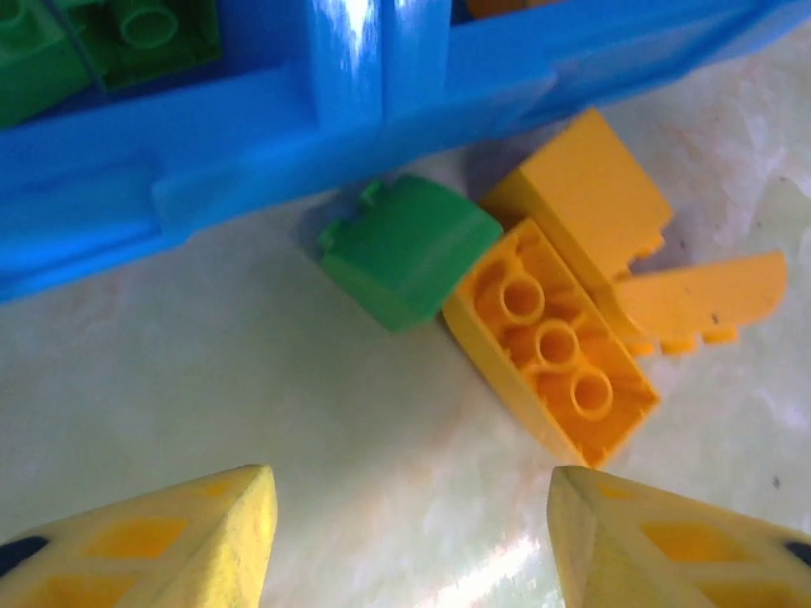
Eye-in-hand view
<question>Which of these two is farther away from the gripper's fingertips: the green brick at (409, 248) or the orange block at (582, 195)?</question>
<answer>The orange block.</answer>
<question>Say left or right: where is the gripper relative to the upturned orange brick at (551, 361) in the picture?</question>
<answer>Left.</answer>
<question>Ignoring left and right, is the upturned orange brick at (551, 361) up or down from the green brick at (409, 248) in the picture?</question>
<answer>Down.</answer>
